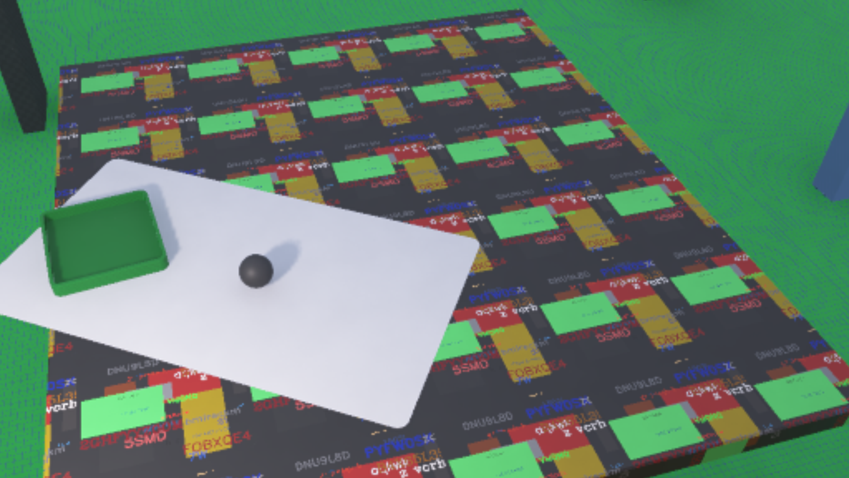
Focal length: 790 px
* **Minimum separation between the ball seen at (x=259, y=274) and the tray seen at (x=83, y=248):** 9 cm
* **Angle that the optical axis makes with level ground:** 41 degrees
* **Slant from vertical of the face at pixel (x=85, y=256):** 90 degrees
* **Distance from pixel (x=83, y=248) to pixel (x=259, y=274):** 24 cm
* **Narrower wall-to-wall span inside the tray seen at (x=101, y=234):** 12 cm
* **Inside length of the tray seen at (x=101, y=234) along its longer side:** 14 cm
